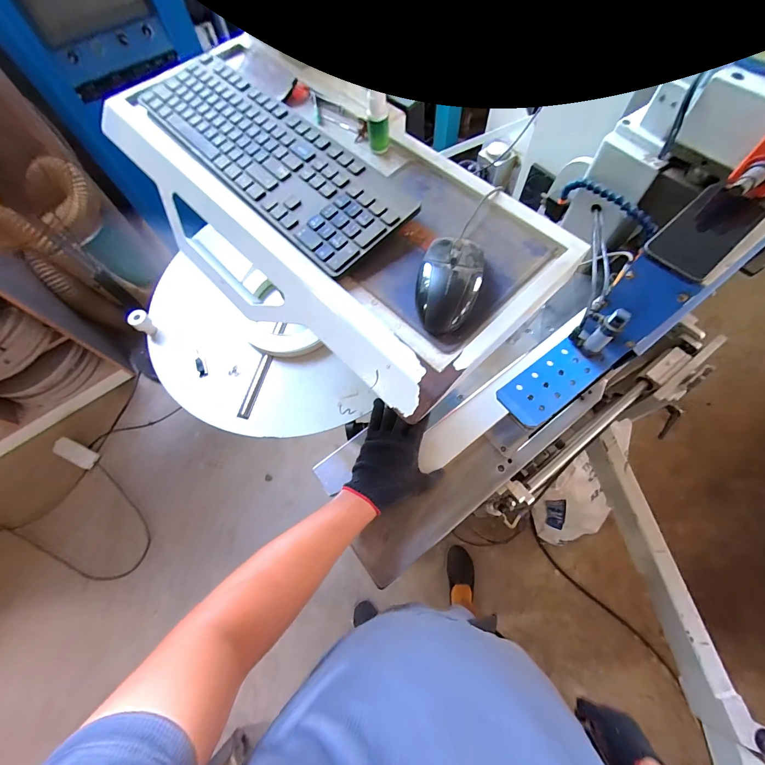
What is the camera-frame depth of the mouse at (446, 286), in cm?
33.8
